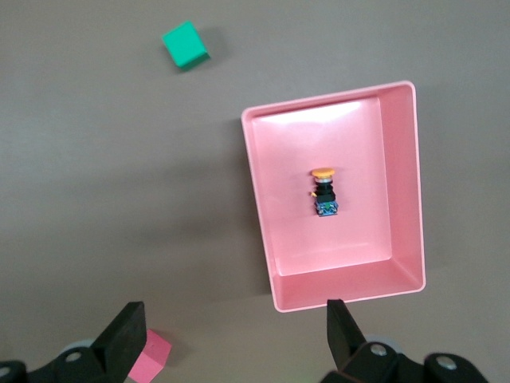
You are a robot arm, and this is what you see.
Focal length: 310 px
**For a person standing where the camera is and facing the same way, which hand, left or right, is farther from the pink tray at <360, 253>? Format: JSON**
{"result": "left"}

**Scanning this image left to right, as in English, would you reach the pink tray at <360, 253> after or before the centre? Format: JSON**
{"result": "after"}

